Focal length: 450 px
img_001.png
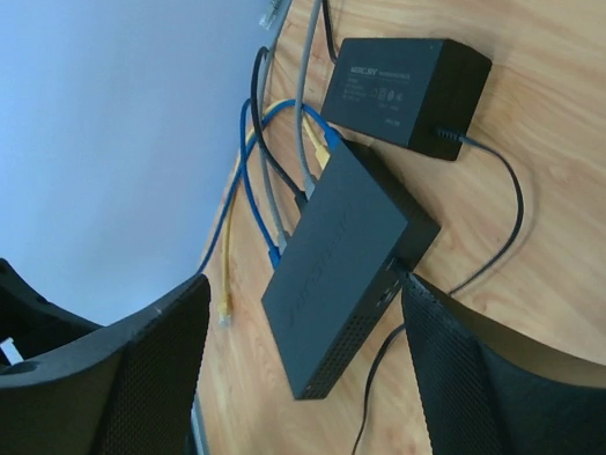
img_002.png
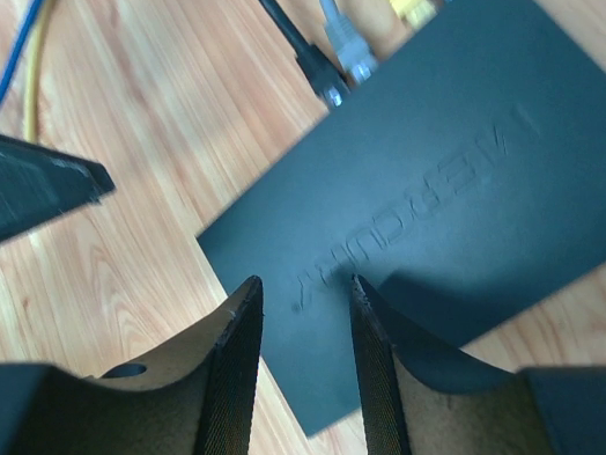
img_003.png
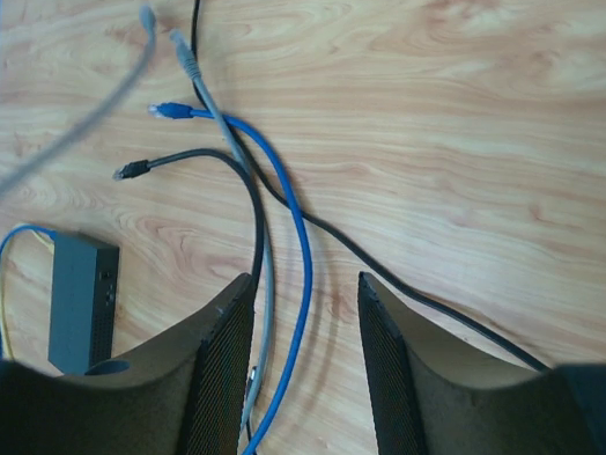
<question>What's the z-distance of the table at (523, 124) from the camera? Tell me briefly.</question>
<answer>Estimated at 22.9 cm.</answer>
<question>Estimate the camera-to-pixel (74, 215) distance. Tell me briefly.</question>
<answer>Roughly 54.4 cm.</answer>
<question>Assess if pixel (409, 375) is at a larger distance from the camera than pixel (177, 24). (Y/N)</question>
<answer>N</answer>
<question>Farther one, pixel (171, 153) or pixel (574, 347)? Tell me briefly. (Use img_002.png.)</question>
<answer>Pixel (171, 153) is more distant.</answer>
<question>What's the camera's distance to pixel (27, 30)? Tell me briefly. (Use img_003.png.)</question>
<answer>About 62.9 cm.</answer>
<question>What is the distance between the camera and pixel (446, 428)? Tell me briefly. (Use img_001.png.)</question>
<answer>Somewhere near 10.5 cm.</answer>
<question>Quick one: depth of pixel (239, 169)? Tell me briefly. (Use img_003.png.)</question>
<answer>Roughly 34.8 cm.</answer>
